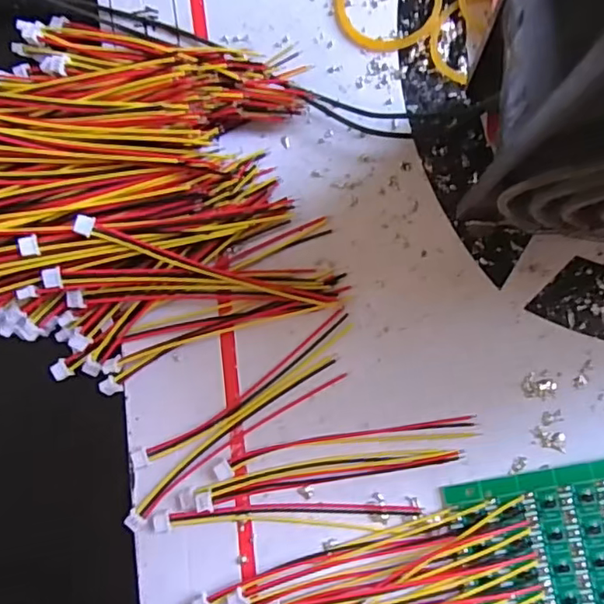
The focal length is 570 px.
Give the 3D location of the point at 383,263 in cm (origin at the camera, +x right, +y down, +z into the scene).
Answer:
(2.4, -1.1, 16.1)

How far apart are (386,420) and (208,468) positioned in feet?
0.168

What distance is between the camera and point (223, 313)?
167mm

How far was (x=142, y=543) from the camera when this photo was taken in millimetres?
165

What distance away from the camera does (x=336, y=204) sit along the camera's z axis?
16.4 cm

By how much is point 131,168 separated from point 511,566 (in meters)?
0.150

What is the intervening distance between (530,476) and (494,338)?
39mm

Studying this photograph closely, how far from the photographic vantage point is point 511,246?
156 mm

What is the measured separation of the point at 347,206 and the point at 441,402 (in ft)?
0.204

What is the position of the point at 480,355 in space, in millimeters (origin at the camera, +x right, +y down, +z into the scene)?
(50, 15, 156)

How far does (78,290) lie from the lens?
0.536 ft

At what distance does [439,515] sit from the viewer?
6.08 inches

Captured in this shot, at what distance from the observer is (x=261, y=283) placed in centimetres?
16.0

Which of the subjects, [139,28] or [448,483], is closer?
[448,483]

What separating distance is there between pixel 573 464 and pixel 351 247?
85 millimetres

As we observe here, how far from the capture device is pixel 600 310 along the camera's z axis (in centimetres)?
15.2

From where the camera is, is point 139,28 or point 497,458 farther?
point 139,28

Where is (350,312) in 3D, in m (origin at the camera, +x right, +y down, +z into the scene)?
(0.014, 0.003, 0.161)

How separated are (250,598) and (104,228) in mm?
107

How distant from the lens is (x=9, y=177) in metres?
0.163
